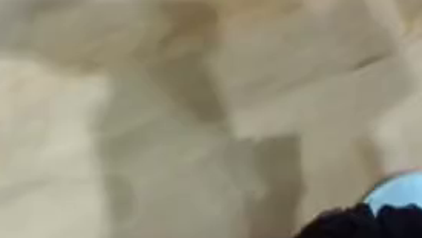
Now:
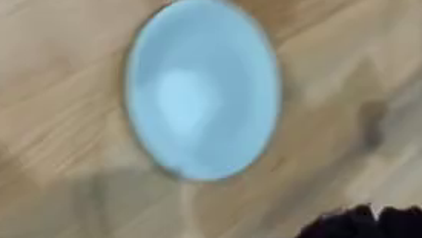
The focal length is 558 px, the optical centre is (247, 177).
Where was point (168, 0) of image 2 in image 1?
[391, 172]
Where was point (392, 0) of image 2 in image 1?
out of view
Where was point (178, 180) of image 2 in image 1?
out of view
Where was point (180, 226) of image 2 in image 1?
out of view
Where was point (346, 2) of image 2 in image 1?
out of view
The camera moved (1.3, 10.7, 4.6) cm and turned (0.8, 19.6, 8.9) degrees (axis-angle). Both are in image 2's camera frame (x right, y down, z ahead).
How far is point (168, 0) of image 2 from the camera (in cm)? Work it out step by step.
In image 1: (391, 172)
Lens distortion: small
With the camera's turn undone = (391, 172) rotated by (-0.8, -19.6, -8.9) degrees = (196, 173)
Parallax in y = 173 - 0 = 173 px
Pixels from centre = 173 - 177 = -4 px
Depth = (focal length · move down - pixels from centre · move ahead) / parallax = (558 · 10.7 - (-4) · 4.6) / 173 = (5970.6 - (-18.4)) / 173 = 5989 / 173 = 34.6 cm
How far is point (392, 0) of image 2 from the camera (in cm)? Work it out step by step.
In image 1: out of view, so can't triangulate
Depth by eye ≈ 47.6 cm
